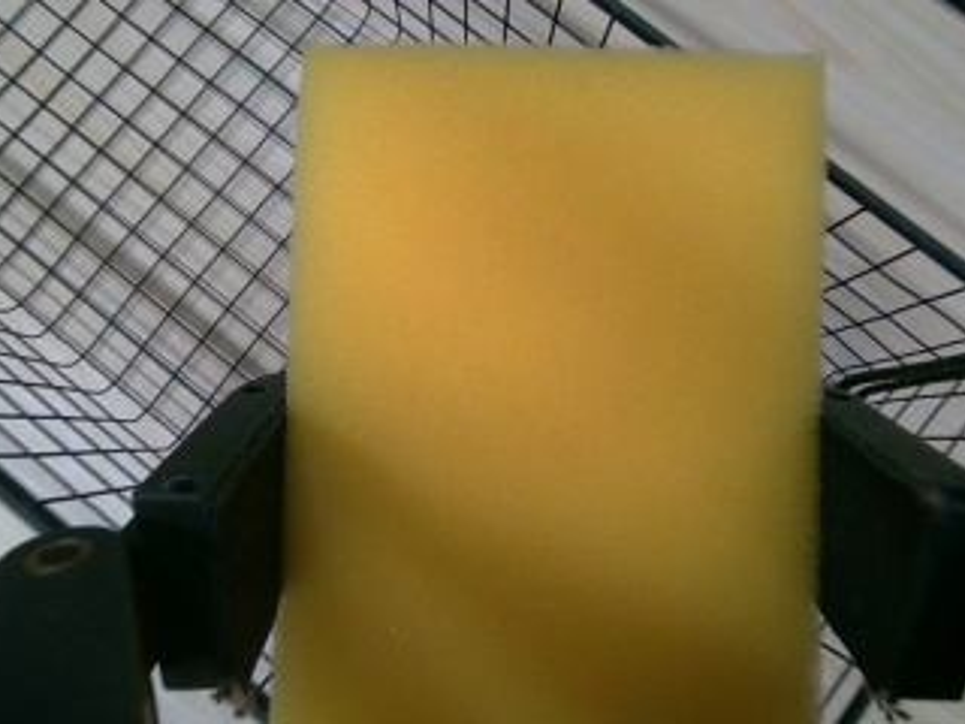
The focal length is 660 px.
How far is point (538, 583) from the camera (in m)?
0.080
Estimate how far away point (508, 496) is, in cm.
8.0
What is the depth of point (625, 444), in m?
0.080
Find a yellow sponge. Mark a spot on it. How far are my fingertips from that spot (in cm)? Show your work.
Where the fingertips would meet: pixel (521, 399), depth: about 11.2 cm
Yellow sponge: pixel (556, 393), depth: about 8.0 cm
Forward = object depth - fingertip depth = 8.0 - 11.2 = -3.2 cm
Right of the fingertips: about 0.2 cm
Down from the fingertips: about -0.3 cm
Straight-line distance = sqrt(forward^2 + right^2 + down^2) = sqrt((-3.2)^2 + 0.2^2 + (-0.3)^2) = 3.2 cm
